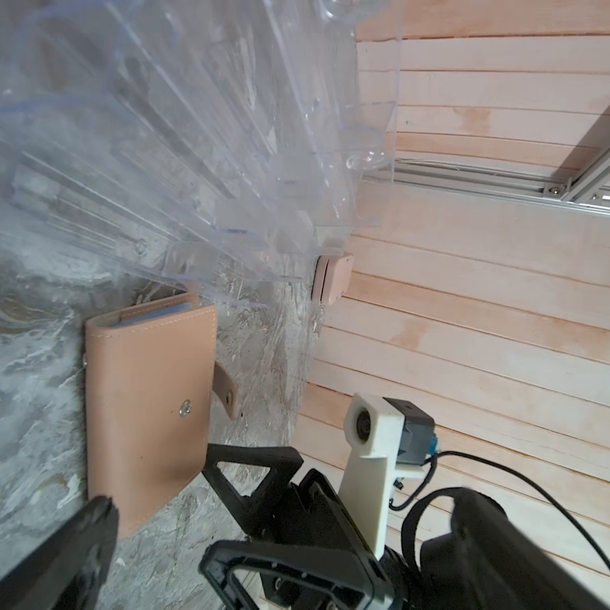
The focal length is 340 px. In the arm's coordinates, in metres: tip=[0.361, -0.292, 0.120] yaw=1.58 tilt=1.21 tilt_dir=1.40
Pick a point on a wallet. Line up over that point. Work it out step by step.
Wallet: at (147, 401)
Spot straight below the gripper: (21, 398)
Gap right in the image ≈ 0.034 m
Gap up in the image ≈ -0.031 m
Image right, in the arm's axes = (cos(yaw), sin(yaw)) = (cos(1.58), sin(1.58)) = (-0.009, 1.000)
Image up, in the arm's axes = (-sin(yaw), cos(yaw)) = (-1.000, -0.009)
Move = gap right × image right + gap up × image up = 0.034 × (-0.009, 1.000) + (-0.031) × (-1.000, -0.009) = (0.031, 0.034) m
New position = tip + move = (0.361, -0.292) + (0.031, 0.034) = (0.392, -0.258) m
Length of the move = √(0.031² + 0.034²) = 0.046 m
Lined up before moving (within 0.02 m)? 0.046 ≥ 0.02, so no
